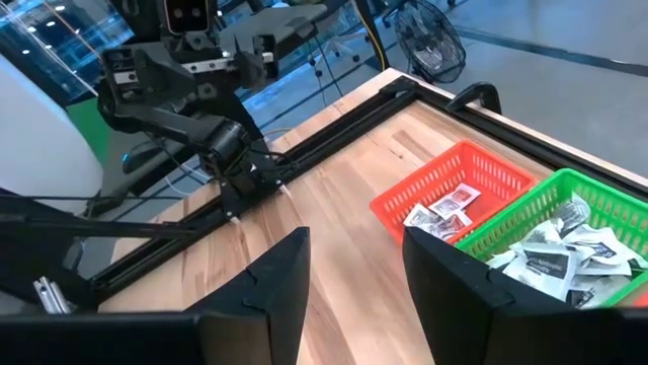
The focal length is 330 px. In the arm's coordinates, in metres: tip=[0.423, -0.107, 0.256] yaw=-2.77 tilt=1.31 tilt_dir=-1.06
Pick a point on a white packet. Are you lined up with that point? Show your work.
White packet: at (543, 268)
Going straight down, the gripper lands: below the picture
Gap right in the picture ≈ 0.088 m
Gap up in the picture ≈ 0.099 m
Picture right, in the arm's axes = (cos(yaw), sin(yaw)) = (cos(-2.77), sin(-2.77)) = (-0.932, -0.363)
Picture up, in the arm's axes = (-sin(yaw), cos(yaw)) = (0.363, -0.932)
Move = gap right × picture right + gap up × picture up = 0.088 × (-0.932, -0.363) + 0.099 × (0.363, -0.932) = (-0.046, -0.124) m
Goal = tip + move = (0.423, -0.107) + (-0.046, -0.124) = (0.377, -0.231) m
Distance to move = √((-0.046)² + (-0.124)²) = 0.132 m
Lined up (within 0.02 m)? 0.132 ≥ 0.02, so no
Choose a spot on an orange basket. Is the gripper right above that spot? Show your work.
Orange basket: at (467, 165)
Going straight down, the gripper lands: below the picture
Gap right in the picture ≈ 0.078 m
Gap up in the picture ≈ 0.279 m
Picture right, in the arm's axes = (cos(yaw), sin(yaw)) = (cos(-2.77), sin(-2.77)) = (-0.932, -0.363)
Picture up, in the arm's axes = (-sin(yaw), cos(yaw)) = (0.363, -0.932)
Move = gap right × picture right + gap up × picture up = 0.078 × (-0.932, -0.363) + 0.279 × (0.363, -0.932) = (0.029, -0.288) m
Goal = tip + move = (0.423, -0.107) + (0.029, -0.288) = (0.452, -0.395) m
Distance to move = √(0.029² + (-0.288)²) = 0.289 m
Lined up (within 0.02 m)? 0.289 ≥ 0.02, so no
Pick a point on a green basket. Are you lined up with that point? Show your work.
Green basket: at (620, 212)
Going straight down, the gripper lands: below the picture
Gap right in the picture ≈ 0.169 m
Gap up in the picture ≈ 0.136 m
Picture right, in the arm's axes = (cos(yaw), sin(yaw)) = (cos(-2.77), sin(-2.77)) = (-0.932, -0.363)
Picture up, in the arm's axes = (-sin(yaw), cos(yaw)) = (0.363, -0.932)
Move = gap right × picture right + gap up × picture up = 0.169 × (-0.932, -0.363) + 0.136 × (0.363, -0.932) = (-0.108, -0.188) m
Goal = tip + move = (0.423, -0.107) + (-0.108, -0.188) = (0.315, -0.295) m
Distance to move = √((-0.108)² + (-0.188)²) = 0.217 m
Lined up (within 0.02 m)? 0.217 ≥ 0.02, so no
